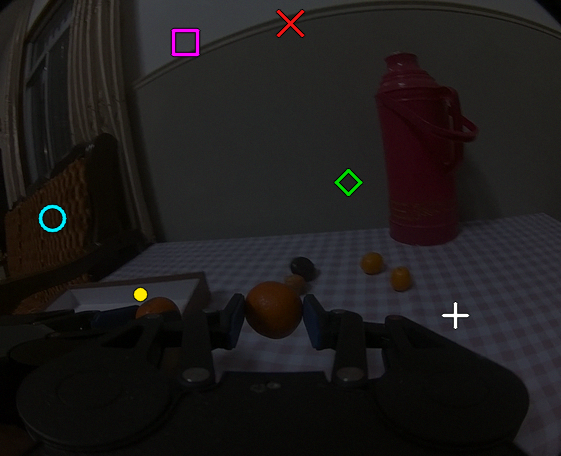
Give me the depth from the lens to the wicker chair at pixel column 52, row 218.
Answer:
72.6 cm.
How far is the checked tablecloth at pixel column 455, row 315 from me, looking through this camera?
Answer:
23.3 cm.
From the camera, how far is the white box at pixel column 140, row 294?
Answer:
39.2 cm.
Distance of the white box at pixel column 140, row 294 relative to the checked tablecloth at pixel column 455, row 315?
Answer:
45.8 cm.
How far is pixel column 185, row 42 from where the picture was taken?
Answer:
59.0 cm.
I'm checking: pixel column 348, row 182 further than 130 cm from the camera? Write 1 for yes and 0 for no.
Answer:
0
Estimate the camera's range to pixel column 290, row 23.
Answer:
47.9 cm.
